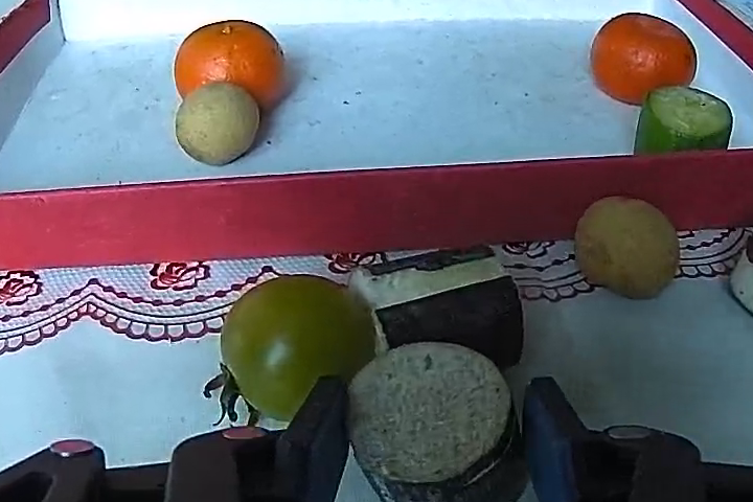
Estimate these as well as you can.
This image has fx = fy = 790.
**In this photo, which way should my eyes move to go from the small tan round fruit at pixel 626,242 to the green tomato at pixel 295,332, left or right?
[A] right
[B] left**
[B]

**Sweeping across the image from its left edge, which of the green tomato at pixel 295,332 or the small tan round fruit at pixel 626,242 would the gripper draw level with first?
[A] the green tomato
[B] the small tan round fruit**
[A]

